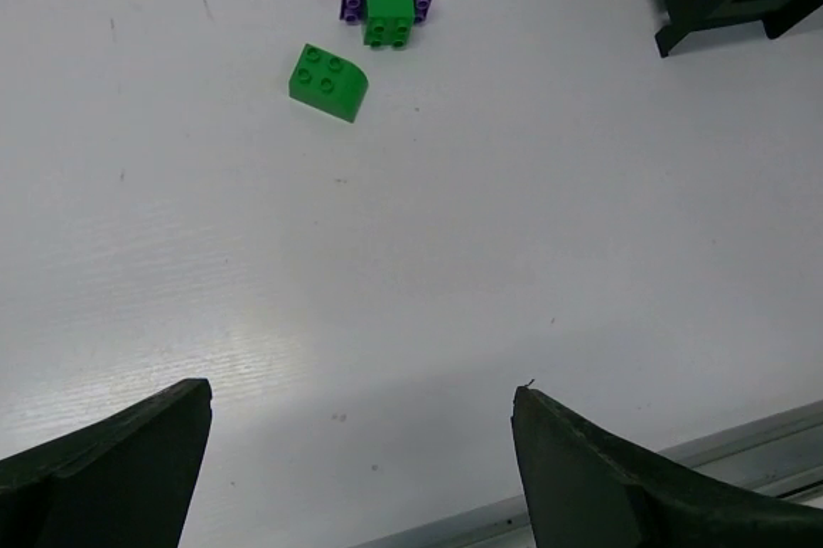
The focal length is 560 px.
required jaw opening for the green lego at x=331, y=85 ... 4.9 centimetres.
estimated depth of the green lego at x=331, y=85 ... 36.6 centimetres.
